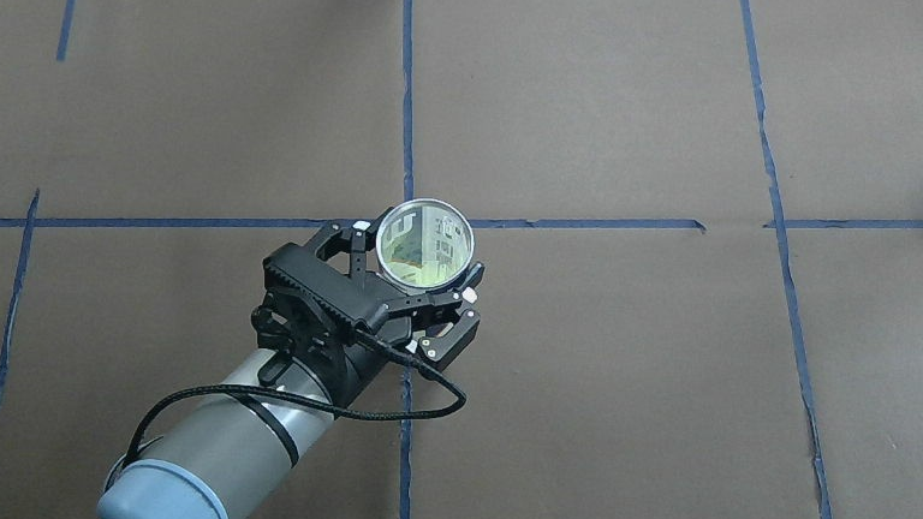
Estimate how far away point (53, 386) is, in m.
0.828
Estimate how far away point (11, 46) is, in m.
0.974
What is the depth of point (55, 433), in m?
0.816
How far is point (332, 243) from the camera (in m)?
0.671
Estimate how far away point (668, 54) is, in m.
0.979
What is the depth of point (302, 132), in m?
0.936
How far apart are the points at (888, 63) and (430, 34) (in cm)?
53.3
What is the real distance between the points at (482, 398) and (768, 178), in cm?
40.6
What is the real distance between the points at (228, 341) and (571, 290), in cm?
35.5
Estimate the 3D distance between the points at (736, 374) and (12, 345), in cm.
72.8
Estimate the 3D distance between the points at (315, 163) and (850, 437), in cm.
61.6
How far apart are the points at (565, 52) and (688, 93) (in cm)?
14.8
